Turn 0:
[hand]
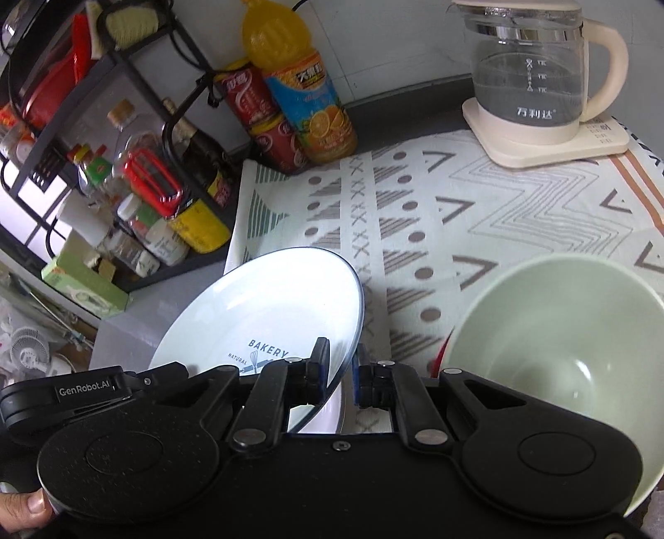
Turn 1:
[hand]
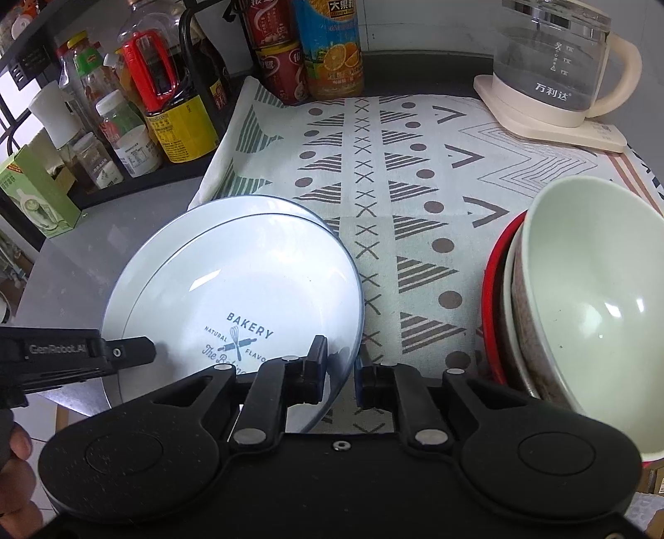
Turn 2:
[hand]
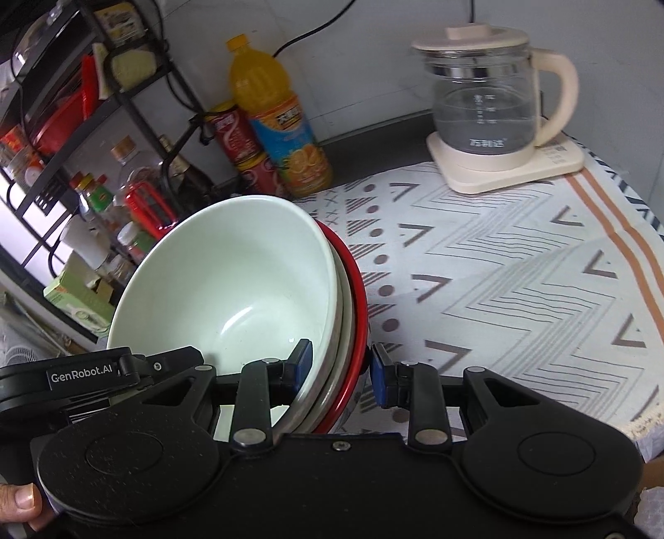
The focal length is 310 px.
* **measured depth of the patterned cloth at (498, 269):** 0.290 m
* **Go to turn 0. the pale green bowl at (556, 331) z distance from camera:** 0.159 m
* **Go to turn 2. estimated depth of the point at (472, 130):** 0.307 m
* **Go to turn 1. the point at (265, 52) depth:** 0.318 m
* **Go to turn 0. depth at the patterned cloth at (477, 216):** 0.288 m
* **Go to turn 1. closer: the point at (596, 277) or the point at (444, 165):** The point at (596, 277)
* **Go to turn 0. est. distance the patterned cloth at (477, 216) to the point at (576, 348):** 0.171 m
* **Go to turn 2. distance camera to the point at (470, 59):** 0.243 m
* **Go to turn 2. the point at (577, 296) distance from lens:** 0.238 m
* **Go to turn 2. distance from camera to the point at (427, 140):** 0.436 m
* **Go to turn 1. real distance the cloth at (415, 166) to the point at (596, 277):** 0.196 m
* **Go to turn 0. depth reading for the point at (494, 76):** 0.243 m
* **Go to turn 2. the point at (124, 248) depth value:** 0.439 m
